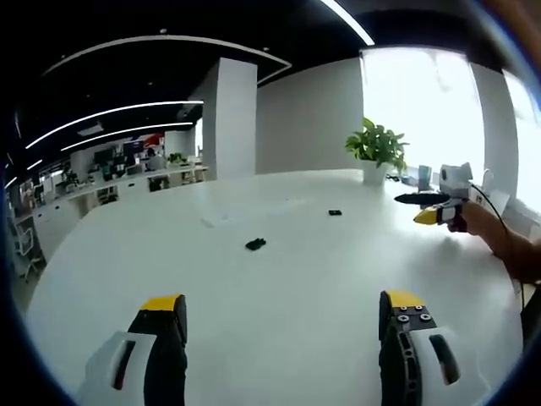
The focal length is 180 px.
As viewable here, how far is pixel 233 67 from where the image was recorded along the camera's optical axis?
1.963m

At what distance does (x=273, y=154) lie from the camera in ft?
10.846

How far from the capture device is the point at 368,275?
198 mm

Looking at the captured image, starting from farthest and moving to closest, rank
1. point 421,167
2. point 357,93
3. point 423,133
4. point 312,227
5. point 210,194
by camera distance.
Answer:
point 357,93, point 423,133, point 421,167, point 210,194, point 312,227

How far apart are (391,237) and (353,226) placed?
3.29 inches

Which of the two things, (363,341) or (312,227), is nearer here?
(363,341)

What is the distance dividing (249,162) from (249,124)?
2.008ft

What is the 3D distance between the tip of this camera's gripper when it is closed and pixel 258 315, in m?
0.054

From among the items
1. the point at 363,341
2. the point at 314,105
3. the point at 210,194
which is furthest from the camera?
the point at 314,105

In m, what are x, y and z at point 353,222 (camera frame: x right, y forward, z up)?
(0.162, 0.364, -0.019)

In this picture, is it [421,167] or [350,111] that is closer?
[421,167]

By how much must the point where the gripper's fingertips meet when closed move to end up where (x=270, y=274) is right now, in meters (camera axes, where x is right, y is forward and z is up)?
(-0.007, 0.084, -0.024)

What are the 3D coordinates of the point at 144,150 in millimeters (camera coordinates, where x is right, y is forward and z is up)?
(-3407, 3409, 1578)

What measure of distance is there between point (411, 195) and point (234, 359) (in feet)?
1.476

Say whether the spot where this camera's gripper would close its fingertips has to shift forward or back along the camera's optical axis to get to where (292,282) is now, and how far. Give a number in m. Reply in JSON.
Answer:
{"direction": "forward", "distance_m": 0.071}

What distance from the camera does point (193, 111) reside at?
4.734 metres

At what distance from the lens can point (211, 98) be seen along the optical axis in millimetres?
2160

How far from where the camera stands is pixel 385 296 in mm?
93

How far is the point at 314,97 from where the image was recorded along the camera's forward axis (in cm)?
238.1

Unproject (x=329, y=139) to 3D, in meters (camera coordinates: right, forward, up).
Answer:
(0.751, 2.437, 1.101)

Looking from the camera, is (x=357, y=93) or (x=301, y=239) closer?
(x=301, y=239)

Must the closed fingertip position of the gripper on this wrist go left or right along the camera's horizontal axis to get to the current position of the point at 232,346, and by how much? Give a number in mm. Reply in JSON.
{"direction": "left", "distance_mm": 35}

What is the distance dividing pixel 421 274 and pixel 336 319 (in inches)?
5.98

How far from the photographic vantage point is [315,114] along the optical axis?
246.1 cm

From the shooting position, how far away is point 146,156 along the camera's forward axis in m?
3.406

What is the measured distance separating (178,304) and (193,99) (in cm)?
534.9

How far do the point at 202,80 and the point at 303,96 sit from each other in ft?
7.565
